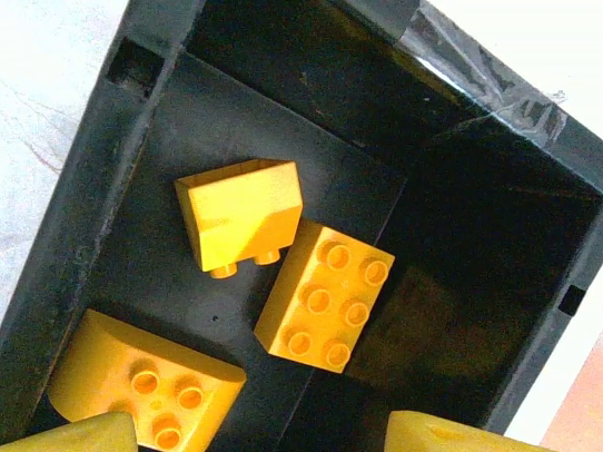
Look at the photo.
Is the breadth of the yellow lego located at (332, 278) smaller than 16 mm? no
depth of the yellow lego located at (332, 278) Maybe 150 mm.
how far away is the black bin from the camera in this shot 139 mm from the camera.
